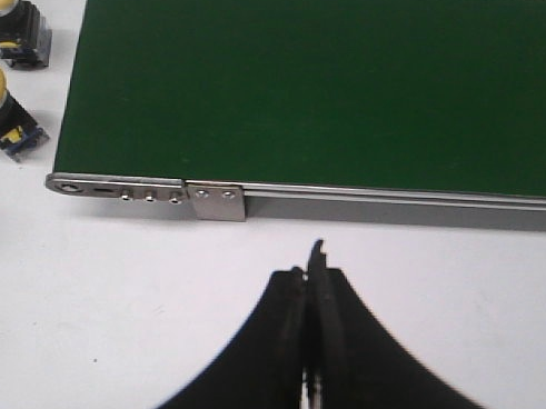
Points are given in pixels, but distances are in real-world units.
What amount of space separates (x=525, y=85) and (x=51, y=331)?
0.35 meters

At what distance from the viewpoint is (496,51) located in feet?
1.17

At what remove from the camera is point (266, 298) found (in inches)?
4.19

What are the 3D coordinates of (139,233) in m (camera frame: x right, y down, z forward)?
(-0.092, 0.020, 0.387)

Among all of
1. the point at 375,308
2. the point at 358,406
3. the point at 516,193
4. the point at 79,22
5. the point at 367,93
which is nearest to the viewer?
the point at 358,406

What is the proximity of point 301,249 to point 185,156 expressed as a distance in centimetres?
11.0

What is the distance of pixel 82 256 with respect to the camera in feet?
1.25

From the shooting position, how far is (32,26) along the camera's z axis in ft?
1.31

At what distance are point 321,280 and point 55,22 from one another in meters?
0.40

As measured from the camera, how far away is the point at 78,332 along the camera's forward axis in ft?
1.20

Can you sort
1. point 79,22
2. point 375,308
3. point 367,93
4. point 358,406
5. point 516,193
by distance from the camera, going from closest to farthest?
1. point 358,406
2. point 516,193
3. point 367,93
4. point 375,308
5. point 79,22

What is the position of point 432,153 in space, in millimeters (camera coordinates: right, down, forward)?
(98, -31, 332)

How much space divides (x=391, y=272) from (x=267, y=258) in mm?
88

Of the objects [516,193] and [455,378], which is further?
[455,378]

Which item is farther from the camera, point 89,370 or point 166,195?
point 89,370

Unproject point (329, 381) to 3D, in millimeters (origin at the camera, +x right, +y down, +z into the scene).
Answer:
(9, 27, 85)

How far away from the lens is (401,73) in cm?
35.0

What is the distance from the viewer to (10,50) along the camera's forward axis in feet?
1.31

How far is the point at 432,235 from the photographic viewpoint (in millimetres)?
390

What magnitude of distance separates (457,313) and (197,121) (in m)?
0.22

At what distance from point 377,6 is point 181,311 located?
0.24 m

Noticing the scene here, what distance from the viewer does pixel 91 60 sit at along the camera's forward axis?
350 millimetres
